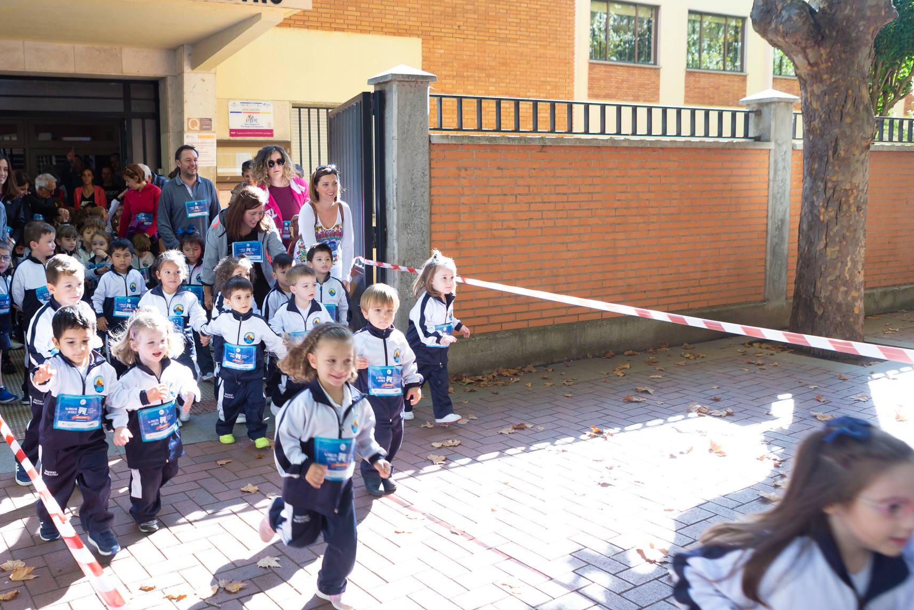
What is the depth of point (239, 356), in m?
6.211
